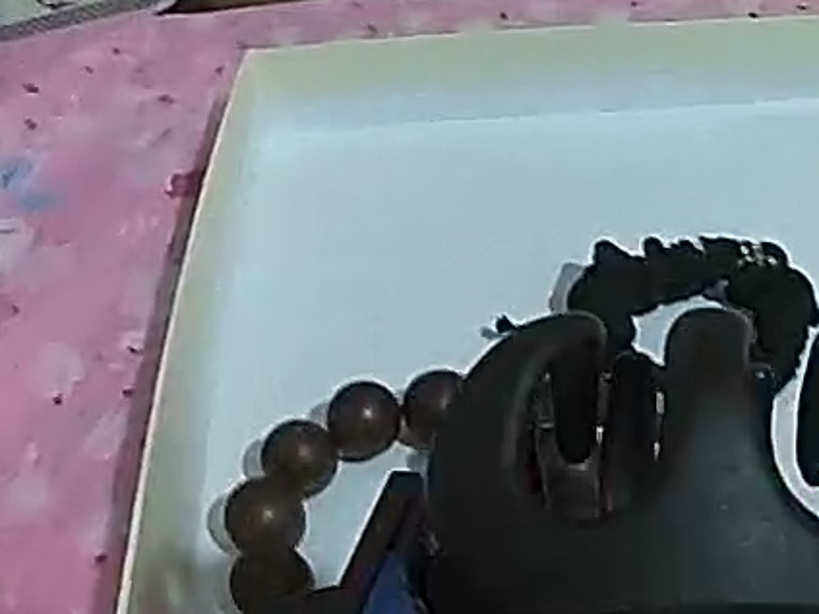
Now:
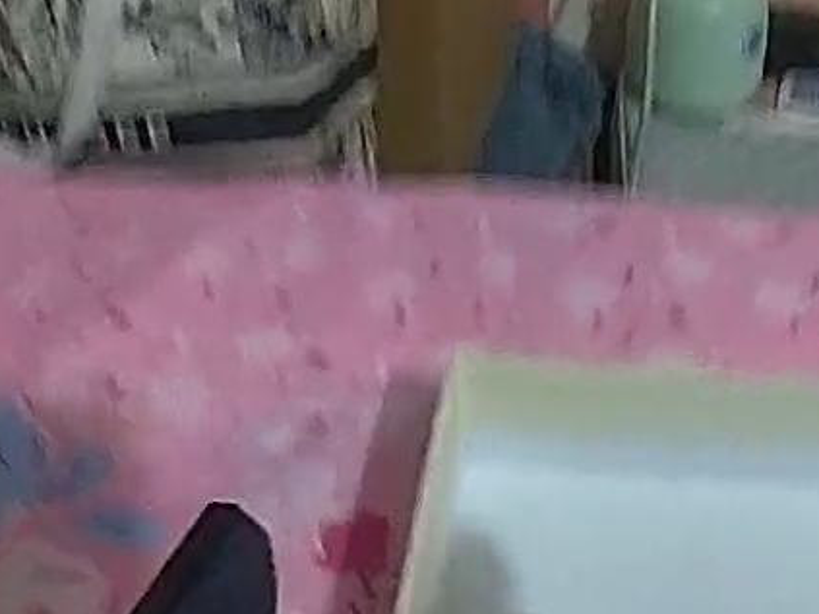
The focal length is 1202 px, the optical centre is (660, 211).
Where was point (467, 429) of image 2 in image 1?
[256, 92]
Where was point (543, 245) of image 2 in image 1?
[316, 21]
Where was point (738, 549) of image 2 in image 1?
[443, 152]
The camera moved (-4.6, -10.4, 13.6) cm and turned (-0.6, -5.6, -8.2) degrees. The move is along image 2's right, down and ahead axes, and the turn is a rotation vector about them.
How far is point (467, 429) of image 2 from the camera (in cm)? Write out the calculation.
In image 1: (256, 92)
Lens distortion: too large to triangulate
Depth by eye: about 25.7 cm
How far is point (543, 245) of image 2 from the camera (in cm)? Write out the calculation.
In image 1: (316, 21)
Lens distortion: too large to triangulate
Depth by eye: about 33.1 cm
